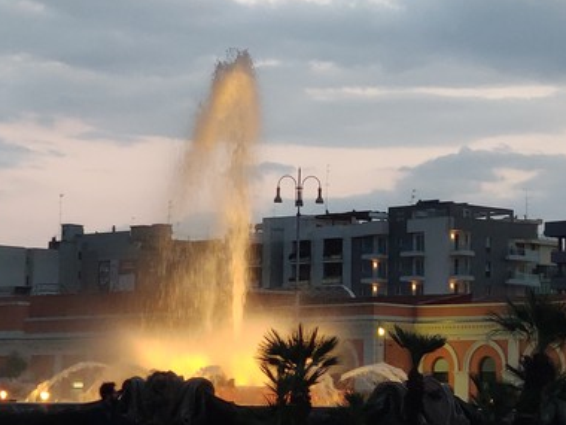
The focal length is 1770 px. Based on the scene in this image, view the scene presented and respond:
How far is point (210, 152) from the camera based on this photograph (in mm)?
43271

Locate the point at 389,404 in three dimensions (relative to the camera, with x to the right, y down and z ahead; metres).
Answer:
(1.58, 2.85, 26.23)

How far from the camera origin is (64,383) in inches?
1749

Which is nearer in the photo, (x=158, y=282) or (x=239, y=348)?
(x=239, y=348)

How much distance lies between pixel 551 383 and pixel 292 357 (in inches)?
135

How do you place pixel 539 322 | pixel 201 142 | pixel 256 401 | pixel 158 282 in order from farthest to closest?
pixel 158 282 → pixel 201 142 → pixel 256 401 → pixel 539 322

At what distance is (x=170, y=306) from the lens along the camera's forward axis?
4563cm

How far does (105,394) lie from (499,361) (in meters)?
60.8

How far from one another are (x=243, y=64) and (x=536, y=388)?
71.8 feet

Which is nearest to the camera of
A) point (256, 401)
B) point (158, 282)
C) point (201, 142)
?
point (256, 401)

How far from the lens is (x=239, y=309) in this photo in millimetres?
44212

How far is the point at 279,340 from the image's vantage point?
75.3 feet

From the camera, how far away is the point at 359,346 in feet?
259

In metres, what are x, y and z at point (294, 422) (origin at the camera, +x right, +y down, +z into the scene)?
(0.14, 2.72, 22.92)

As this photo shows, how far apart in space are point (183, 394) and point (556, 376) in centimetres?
611

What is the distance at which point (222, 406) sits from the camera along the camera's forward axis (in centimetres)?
2664

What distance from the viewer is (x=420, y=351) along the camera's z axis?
2305 cm

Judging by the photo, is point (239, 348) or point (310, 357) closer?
point (310, 357)

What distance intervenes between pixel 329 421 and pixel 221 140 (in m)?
17.7

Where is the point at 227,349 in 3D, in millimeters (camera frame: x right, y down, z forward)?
(-1378, 3380, 43699)

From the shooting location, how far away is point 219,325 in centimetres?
4418

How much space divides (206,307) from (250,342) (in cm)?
141

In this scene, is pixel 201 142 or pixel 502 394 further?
pixel 201 142
